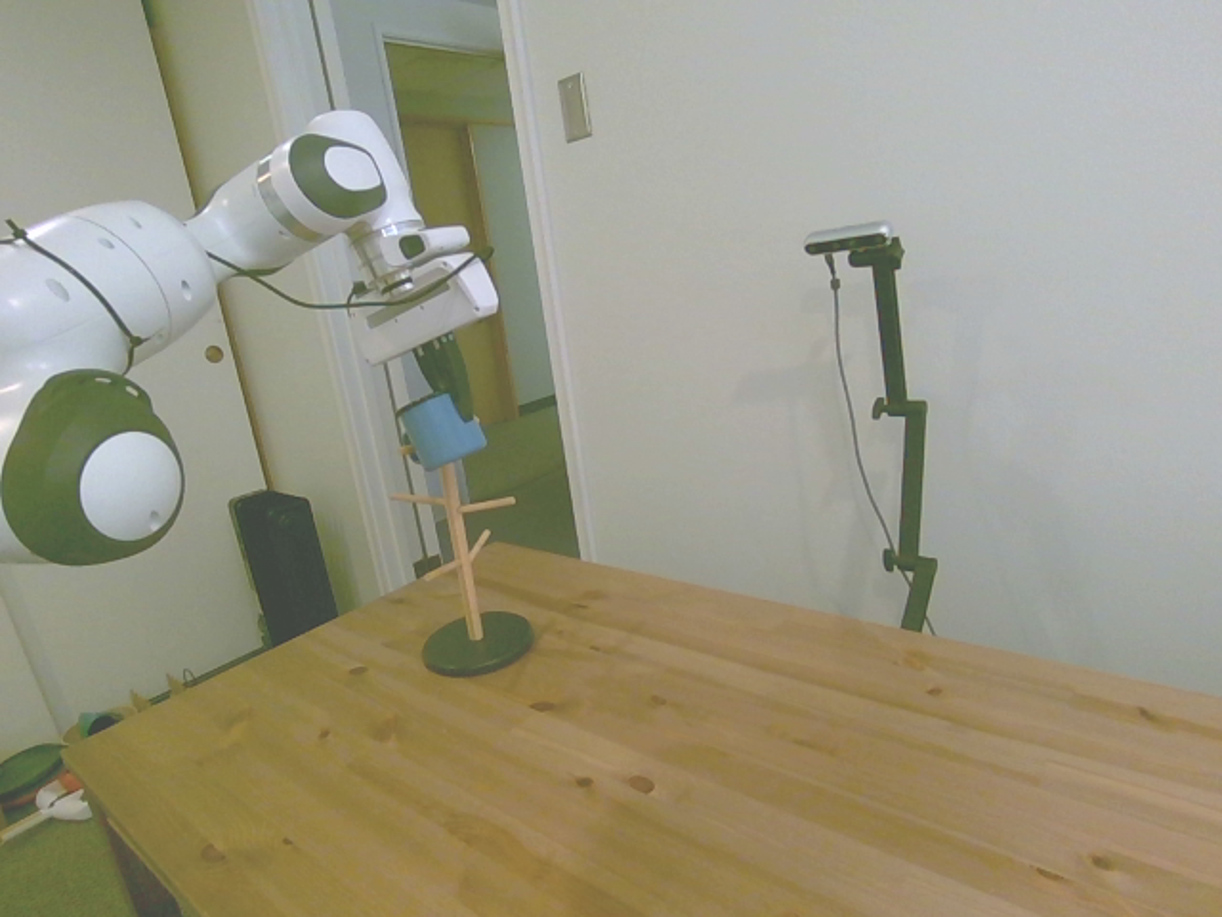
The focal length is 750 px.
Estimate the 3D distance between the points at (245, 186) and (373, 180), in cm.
12.0
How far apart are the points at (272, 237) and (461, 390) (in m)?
0.245
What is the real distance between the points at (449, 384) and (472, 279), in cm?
13.0
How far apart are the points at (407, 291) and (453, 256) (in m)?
0.081
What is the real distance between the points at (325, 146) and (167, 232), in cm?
21.3
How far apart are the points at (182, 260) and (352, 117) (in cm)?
31.1
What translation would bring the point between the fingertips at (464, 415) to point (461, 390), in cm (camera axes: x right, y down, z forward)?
-0.1, -2.7, -1.6
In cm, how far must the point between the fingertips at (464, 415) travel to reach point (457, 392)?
3.3
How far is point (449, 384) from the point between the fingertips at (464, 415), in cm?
4.1
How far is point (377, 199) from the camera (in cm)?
76.4
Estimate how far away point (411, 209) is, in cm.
81.9
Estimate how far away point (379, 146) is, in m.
0.798
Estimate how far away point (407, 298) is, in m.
0.837
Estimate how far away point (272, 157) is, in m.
0.715
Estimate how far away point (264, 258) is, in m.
0.774
